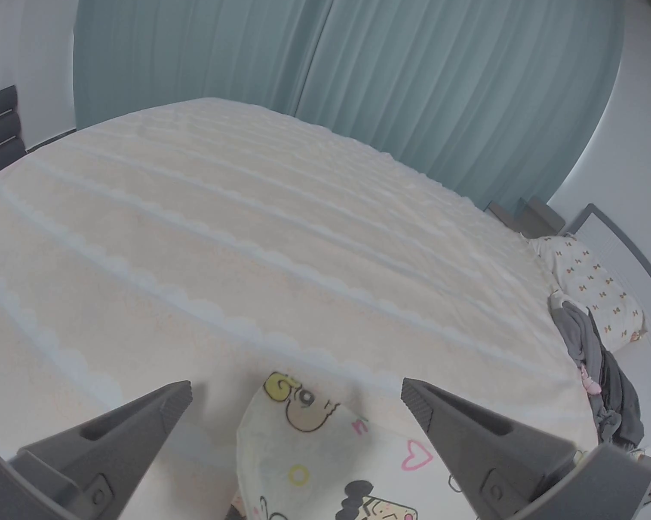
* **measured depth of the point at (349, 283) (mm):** 215
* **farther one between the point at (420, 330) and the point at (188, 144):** point at (188, 144)
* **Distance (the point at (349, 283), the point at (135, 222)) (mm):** 216
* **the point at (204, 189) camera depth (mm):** 241
